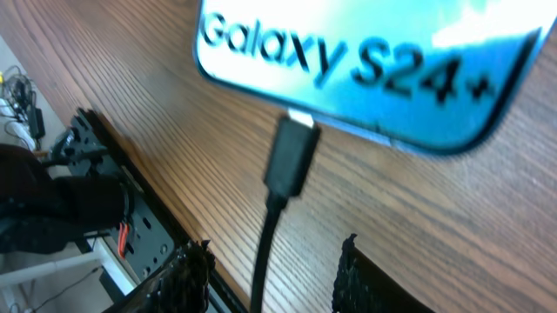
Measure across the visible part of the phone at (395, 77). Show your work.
Actual size ≈ 7.0 cm
Edges: (205, 77), (523, 77)
Size in pixels = 523 - 205 = 318 px
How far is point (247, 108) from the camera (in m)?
0.290
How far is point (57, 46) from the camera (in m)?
0.448
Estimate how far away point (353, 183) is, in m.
0.242
